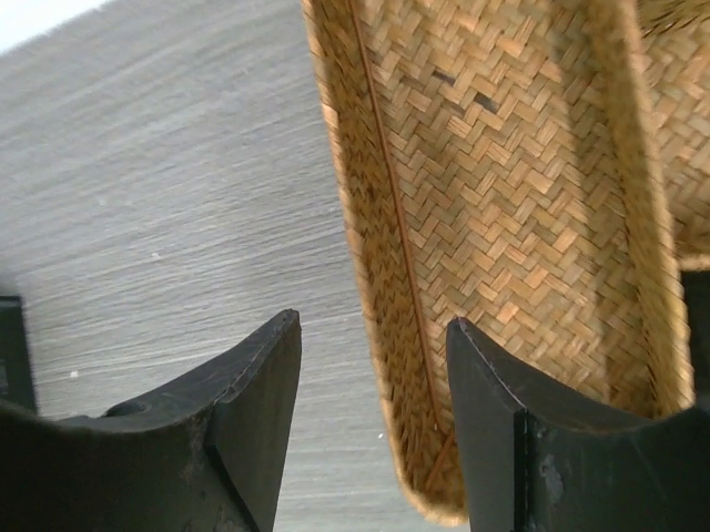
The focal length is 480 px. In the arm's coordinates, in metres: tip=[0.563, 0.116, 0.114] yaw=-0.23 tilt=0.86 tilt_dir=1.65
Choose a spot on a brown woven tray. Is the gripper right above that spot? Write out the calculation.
Brown woven tray: pixel (567, 133)
Where the gripper would land: (437, 288)
Offset right in the image ~ 0.058 m
Offset up in the image ~ 0.072 m
Image right, in the arm's axes = (cos(yaw), sin(yaw)) = (cos(-0.23), sin(-0.23)) = (0.974, -0.228)
Image up, in the arm's axes = (-sin(yaw), cos(yaw)) = (0.228, 0.974)
Move = offset right * image right + offset up * image up = 0.058 * (0.974, -0.228) + 0.072 * (0.228, 0.974) = (0.073, 0.057) m
Target = tip + move = (0.563, 0.116) + (0.073, 0.057) = (0.636, 0.173) m
Distance to move = sqrt(0.073**2 + 0.057**2) = 0.093 m
Lined up (within 0.02 m)? 0.093 >= 0.02, so no
